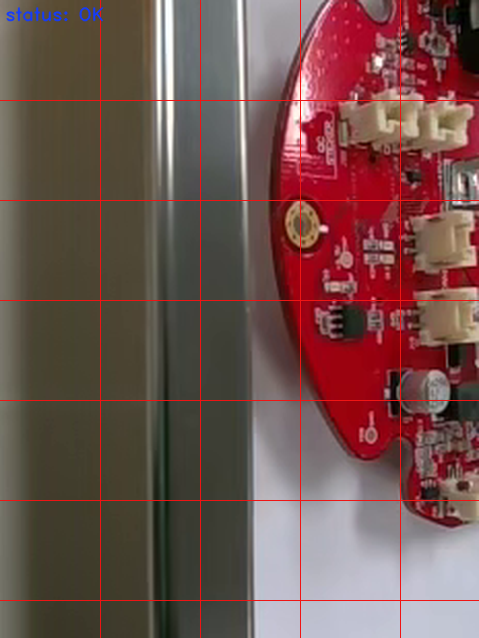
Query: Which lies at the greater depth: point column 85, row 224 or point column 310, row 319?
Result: point column 310, row 319
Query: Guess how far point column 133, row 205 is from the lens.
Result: 127 mm
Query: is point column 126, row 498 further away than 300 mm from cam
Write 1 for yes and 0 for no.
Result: 0
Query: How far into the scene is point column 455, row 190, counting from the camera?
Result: 165 mm
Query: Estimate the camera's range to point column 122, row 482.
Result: 121 mm
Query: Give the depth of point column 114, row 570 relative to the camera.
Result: 119 mm
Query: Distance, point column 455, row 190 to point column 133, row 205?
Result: 71 mm
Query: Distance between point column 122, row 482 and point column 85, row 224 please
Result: 39 mm
